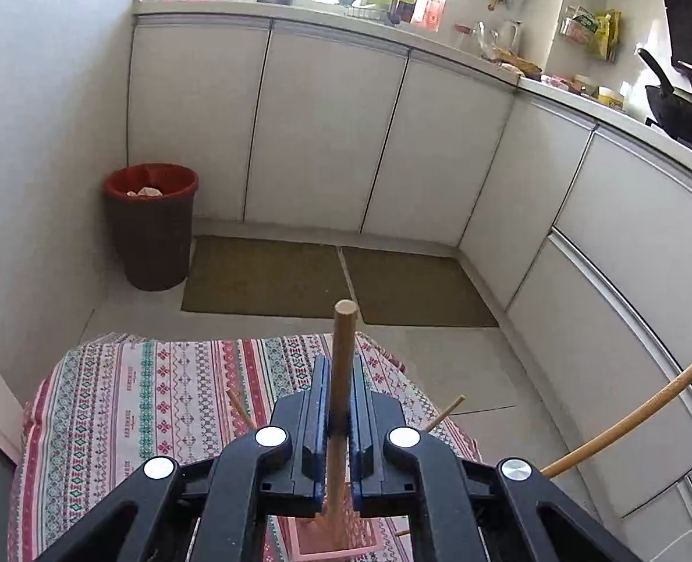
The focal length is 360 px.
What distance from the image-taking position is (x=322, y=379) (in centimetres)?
10.8

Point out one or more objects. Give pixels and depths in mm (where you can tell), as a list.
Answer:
- red liner (177, 181)
- pink perforated plastic utensil basket (334, 536)
- round light-wood chopstick (341, 365): 98 mm

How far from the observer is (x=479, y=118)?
1046mm

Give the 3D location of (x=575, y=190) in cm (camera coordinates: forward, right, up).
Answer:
(79.4, 61.1, 24.0)

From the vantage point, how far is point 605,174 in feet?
2.26

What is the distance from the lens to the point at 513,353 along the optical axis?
1057mm

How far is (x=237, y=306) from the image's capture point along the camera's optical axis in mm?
959

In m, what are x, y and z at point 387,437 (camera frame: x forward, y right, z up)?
(0.077, 0.010, -0.036)

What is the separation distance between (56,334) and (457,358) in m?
1.04

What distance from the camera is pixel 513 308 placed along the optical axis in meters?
1.04

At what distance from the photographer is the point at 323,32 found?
81.7cm

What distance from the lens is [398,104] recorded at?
0.99 m

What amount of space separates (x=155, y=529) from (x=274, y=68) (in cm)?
104.7

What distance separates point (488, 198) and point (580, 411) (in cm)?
78.0

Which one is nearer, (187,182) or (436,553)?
(436,553)

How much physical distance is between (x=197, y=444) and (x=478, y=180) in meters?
1.19

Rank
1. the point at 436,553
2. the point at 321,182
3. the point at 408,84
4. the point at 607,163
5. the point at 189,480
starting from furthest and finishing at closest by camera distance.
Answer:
the point at 321,182, the point at 408,84, the point at 607,163, the point at 189,480, the point at 436,553

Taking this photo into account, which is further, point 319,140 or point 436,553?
point 319,140
